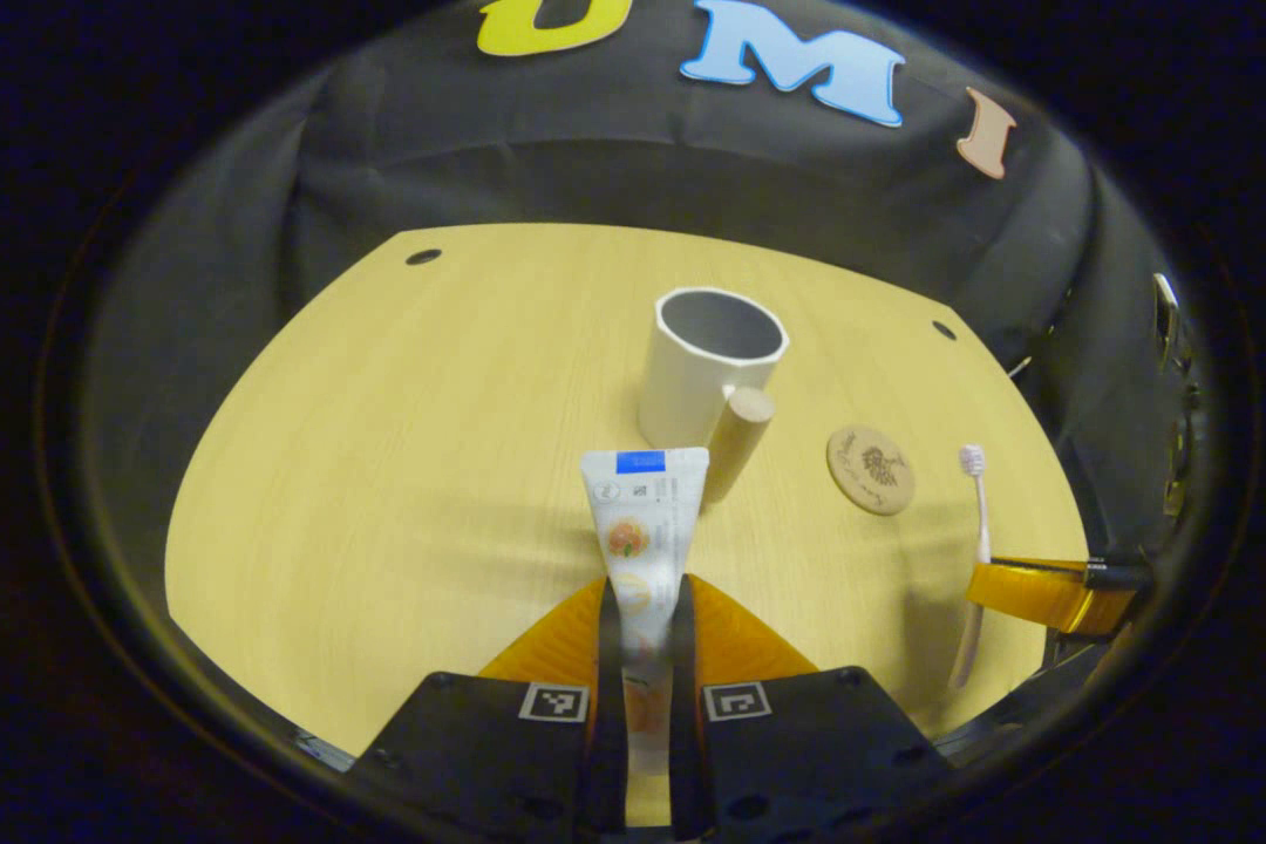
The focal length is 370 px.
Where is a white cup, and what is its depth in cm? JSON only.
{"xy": [722, 359], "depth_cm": 18.8}
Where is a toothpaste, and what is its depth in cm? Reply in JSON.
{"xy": [644, 484], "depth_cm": 12.7}
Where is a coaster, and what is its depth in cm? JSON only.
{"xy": [868, 464], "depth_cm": 27.5}
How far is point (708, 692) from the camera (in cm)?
6.3
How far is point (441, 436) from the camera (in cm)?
24.7
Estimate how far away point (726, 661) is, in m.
0.082
